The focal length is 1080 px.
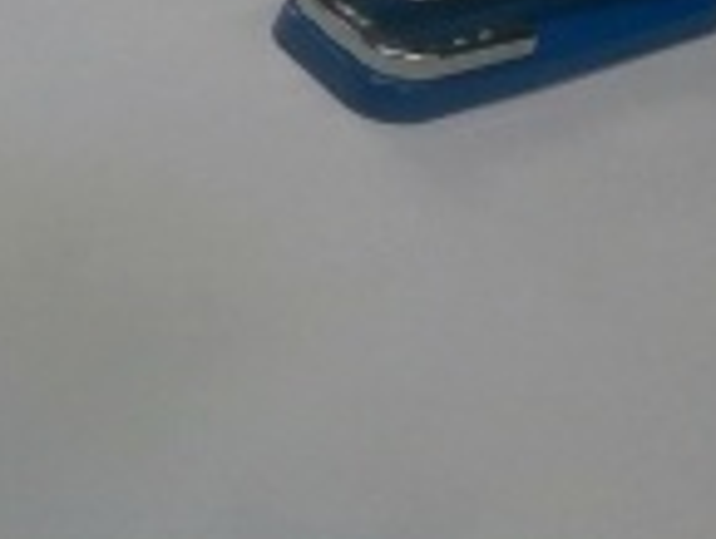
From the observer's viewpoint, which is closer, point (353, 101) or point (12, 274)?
point (12, 274)

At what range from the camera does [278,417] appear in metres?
0.197

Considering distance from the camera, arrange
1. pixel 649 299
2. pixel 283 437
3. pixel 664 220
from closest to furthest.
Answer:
pixel 283 437, pixel 649 299, pixel 664 220

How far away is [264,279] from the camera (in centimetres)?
22.4

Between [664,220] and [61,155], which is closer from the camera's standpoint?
[61,155]

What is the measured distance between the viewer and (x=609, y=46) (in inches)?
12.26

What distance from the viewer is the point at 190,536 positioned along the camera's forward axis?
0.175 meters

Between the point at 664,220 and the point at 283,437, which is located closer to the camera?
the point at 283,437

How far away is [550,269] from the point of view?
244mm

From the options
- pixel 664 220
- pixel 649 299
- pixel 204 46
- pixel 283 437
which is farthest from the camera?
pixel 204 46

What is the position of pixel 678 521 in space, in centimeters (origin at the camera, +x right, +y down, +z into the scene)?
(5.4, 4.3, 19.9)

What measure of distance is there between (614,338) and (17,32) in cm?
16.9

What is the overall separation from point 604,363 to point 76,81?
0.141m

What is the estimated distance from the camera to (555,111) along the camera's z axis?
0.965 feet

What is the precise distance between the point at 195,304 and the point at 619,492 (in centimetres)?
8.5

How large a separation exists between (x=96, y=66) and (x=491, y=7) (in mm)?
106

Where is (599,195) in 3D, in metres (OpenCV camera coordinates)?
(0.055, -0.018, 0.268)

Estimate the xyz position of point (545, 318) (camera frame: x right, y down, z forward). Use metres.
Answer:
(0.037, 0.010, 0.232)

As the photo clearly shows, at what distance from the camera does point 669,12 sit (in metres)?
0.327

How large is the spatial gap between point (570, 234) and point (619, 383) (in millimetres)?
45

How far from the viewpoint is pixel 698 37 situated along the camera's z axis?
0.337 m

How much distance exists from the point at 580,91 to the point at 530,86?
1.5 cm

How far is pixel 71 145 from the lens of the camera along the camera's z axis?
24.5 centimetres
